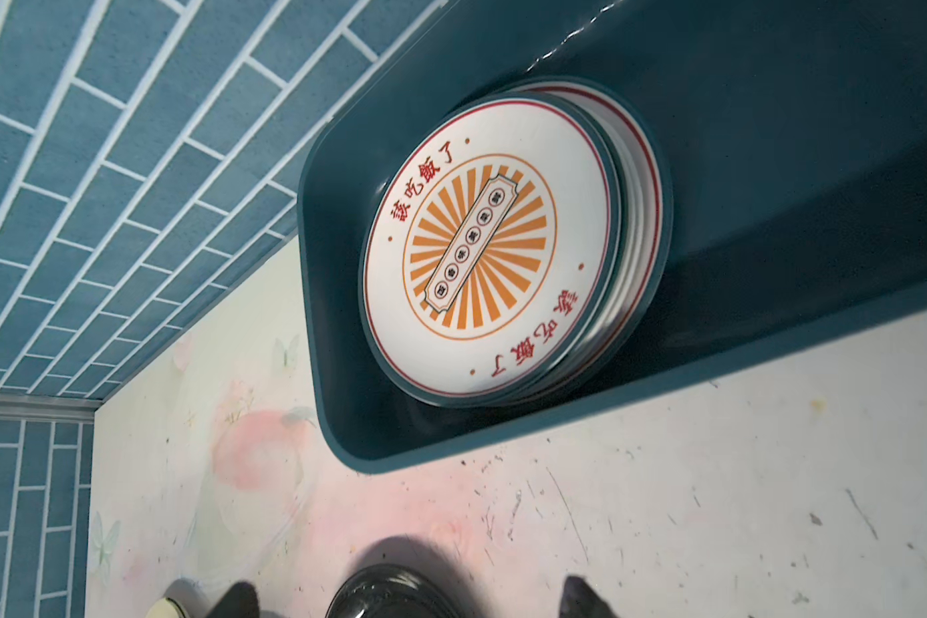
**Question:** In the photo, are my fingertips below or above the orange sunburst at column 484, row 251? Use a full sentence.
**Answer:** In the photo, the fingertips are below the orange sunburst at column 484, row 251.

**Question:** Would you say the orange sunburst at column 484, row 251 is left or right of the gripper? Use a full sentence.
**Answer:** With respect to the fingers, the orange sunburst at column 484, row 251 is located on the right.

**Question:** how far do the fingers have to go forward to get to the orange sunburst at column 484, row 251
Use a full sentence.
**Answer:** Along where the gripper points, the separation between its tips and the orange sunburst at column 484, row 251 is 21.2 centimetres.

